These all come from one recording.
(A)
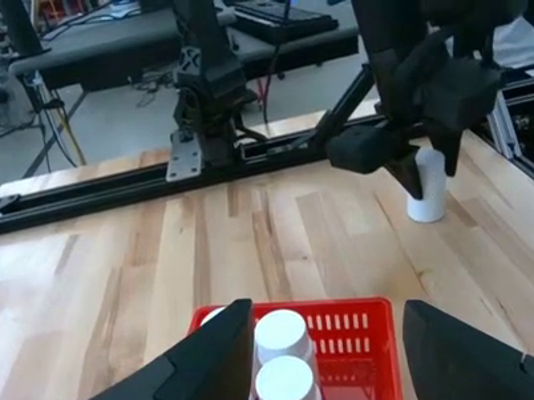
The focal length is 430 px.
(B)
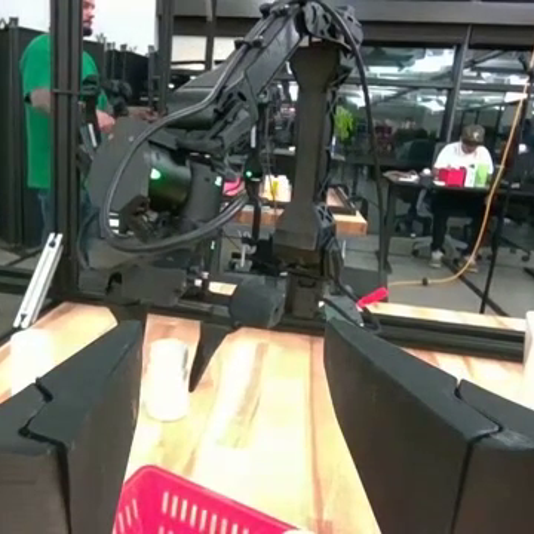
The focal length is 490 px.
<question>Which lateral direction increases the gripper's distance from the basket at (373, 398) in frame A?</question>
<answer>left</answer>
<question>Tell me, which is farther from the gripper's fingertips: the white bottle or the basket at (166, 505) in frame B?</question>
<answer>white bottle</answer>
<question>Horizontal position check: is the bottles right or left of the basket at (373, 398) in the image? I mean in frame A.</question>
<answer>left</answer>
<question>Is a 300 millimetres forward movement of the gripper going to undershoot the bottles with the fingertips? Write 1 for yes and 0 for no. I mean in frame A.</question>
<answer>0</answer>
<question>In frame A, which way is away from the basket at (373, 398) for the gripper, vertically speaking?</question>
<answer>up</answer>
